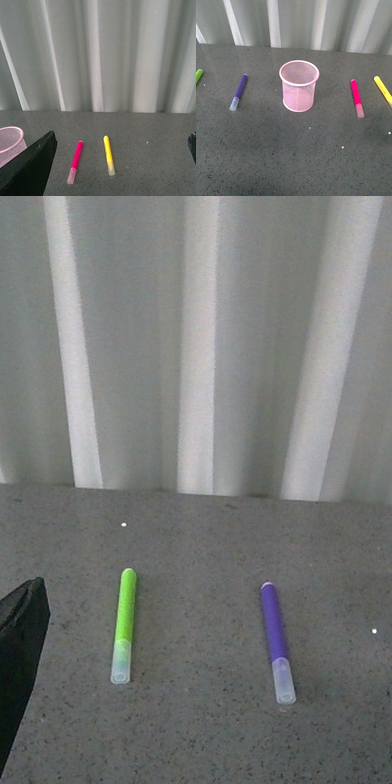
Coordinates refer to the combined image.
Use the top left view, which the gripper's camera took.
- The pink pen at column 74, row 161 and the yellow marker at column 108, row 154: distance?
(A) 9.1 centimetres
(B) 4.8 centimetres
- (A)
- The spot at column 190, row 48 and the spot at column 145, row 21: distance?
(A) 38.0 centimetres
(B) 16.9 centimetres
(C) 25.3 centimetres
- (B)
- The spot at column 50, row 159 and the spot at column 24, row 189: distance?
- 2.2 centimetres.
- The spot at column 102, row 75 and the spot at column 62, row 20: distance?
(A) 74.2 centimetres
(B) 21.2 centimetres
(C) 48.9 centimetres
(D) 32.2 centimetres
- (B)
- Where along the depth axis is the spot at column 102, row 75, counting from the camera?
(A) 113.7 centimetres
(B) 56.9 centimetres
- (B)
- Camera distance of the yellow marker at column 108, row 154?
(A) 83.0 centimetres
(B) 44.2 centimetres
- (B)
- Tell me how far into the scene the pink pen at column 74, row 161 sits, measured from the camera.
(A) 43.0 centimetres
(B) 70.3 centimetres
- (A)
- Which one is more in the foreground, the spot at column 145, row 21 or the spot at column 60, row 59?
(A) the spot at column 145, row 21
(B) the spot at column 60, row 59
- (A)
